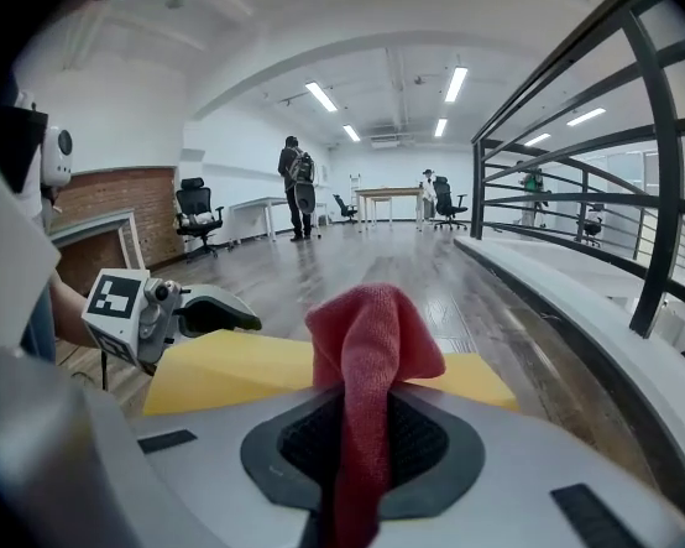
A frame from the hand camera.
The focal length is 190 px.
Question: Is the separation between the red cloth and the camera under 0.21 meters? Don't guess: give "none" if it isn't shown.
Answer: yes

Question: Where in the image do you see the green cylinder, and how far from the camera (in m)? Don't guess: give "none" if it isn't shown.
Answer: none

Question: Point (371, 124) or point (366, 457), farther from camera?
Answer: point (371, 124)

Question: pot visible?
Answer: no

